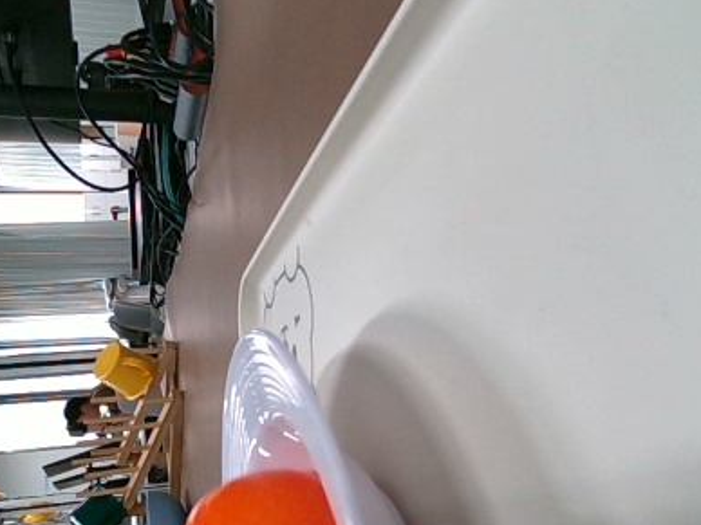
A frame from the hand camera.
Question: nearer the camera? the spot at x=653, y=204 or the spot at x=226, y=242
Answer: The spot at x=653, y=204.

Question: Tell me how far into the scene the spot at x=387, y=177 sits, measured from the camera.
Answer: 230 mm.

Question: What is the distance between the camera and the spot at x=425, y=403?
Answer: 204 mm.

Question: Taking the spot at x=324, y=296 as the closer one, how much farther is the spot at x=132, y=87?
Answer: 613 mm.

Question: Please tell me the depth of the spot at x=243, y=192 as seen from the camera.
Answer: 511 mm.

